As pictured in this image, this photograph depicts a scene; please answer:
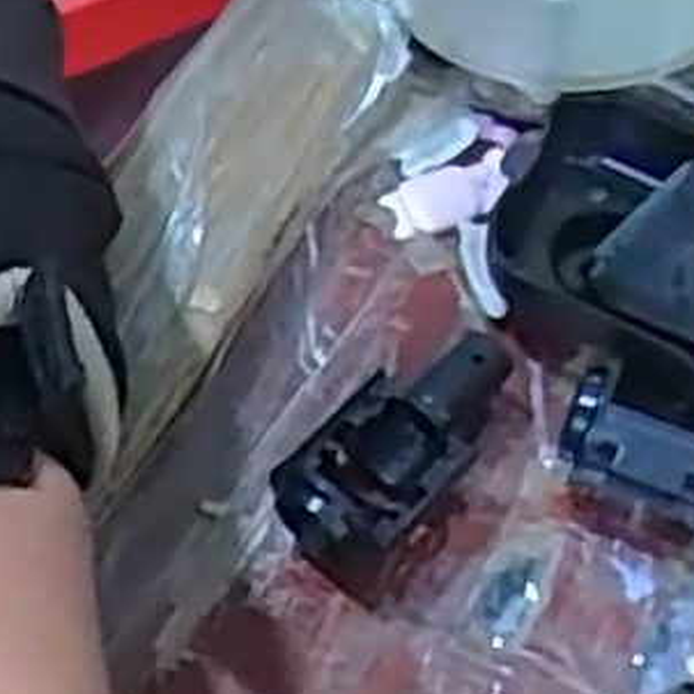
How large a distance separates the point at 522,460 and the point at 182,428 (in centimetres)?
6.8

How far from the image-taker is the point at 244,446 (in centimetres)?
28.9

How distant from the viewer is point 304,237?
0.302 m

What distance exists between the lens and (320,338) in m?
0.301

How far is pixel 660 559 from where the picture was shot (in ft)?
0.925

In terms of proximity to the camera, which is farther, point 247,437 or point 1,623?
point 247,437

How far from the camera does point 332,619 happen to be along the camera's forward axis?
0.896 feet

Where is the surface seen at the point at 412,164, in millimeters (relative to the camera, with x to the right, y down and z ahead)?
(14, -40, 315)

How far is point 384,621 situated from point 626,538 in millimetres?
50

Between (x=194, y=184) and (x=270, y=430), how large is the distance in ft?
0.175

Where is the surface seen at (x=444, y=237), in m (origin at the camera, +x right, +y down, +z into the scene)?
(0.021, -0.024, 0.314)

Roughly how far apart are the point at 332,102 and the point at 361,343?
5.5 cm

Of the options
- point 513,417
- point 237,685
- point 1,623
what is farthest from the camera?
point 513,417

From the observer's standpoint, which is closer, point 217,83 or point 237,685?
point 237,685

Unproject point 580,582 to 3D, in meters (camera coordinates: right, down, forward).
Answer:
(0.045, 0.045, 0.279)

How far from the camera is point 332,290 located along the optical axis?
1.001ft

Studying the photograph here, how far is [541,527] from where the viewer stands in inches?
11.13

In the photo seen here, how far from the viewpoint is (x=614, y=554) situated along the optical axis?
28.0 cm

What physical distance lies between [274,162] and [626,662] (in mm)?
123

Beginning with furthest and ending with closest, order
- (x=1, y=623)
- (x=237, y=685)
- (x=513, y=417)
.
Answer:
(x=513, y=417)
(x=237, y=685)
(x=1, y=623)

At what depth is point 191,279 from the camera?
28.6 cm

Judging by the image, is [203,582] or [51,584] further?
[203,582]

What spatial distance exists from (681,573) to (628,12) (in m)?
0.110
